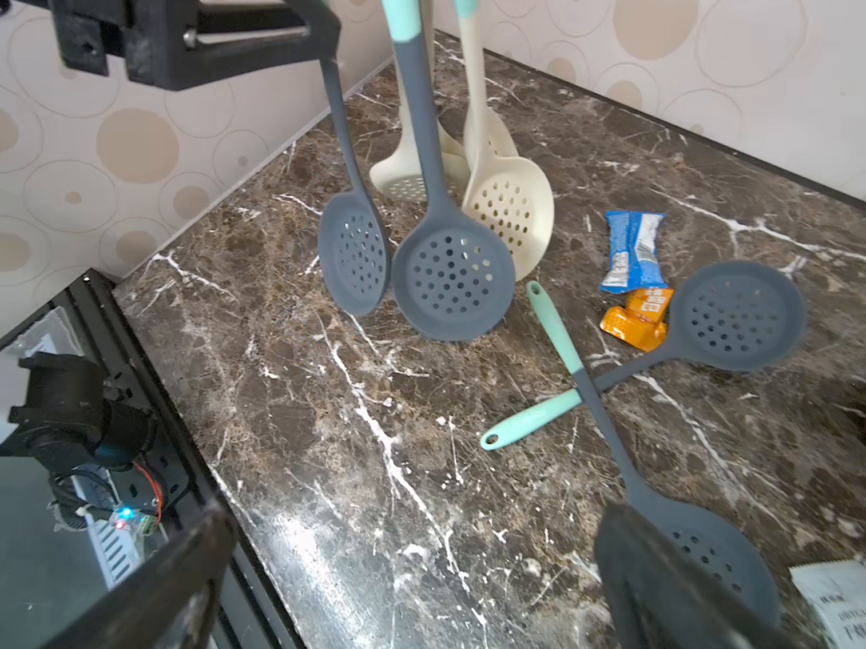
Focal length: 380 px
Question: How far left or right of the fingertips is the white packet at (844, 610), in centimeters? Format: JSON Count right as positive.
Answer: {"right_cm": 31.5}

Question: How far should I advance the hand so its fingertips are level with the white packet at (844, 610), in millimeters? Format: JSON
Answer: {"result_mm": 101}

